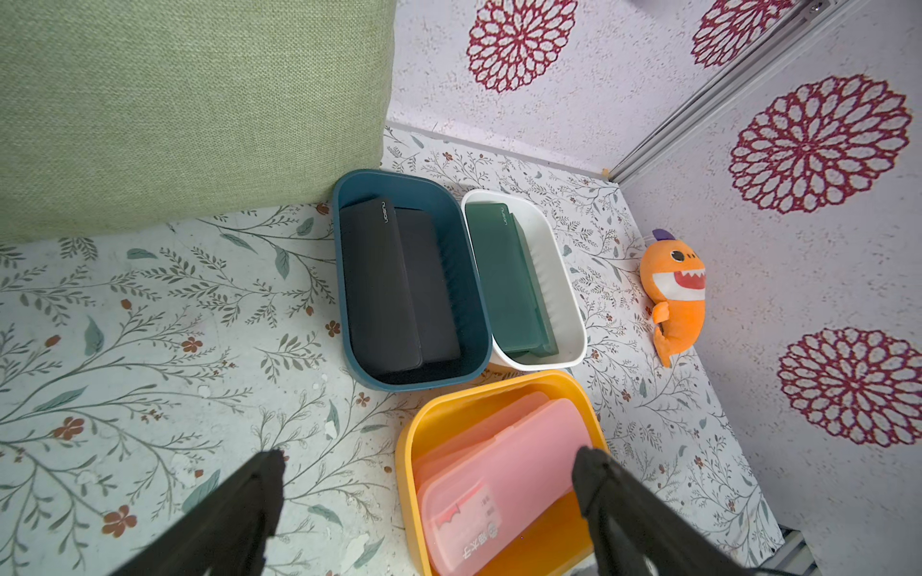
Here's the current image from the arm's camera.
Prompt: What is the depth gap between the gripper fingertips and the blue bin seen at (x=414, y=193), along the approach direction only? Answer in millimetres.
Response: 363 mm

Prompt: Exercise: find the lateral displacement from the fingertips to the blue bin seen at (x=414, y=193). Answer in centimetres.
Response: 3.1 cm left

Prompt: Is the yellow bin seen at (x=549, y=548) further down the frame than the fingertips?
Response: yes

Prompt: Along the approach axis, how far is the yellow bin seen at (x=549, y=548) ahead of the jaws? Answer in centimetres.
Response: 10.9 cm

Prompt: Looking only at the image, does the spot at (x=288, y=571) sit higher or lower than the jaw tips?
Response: lower

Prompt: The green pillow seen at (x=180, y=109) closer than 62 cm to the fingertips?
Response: yes

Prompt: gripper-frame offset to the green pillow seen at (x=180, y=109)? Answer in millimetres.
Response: 170 mm left, 89 mm up and 177 mm forward

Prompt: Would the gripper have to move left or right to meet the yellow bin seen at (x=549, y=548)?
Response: right

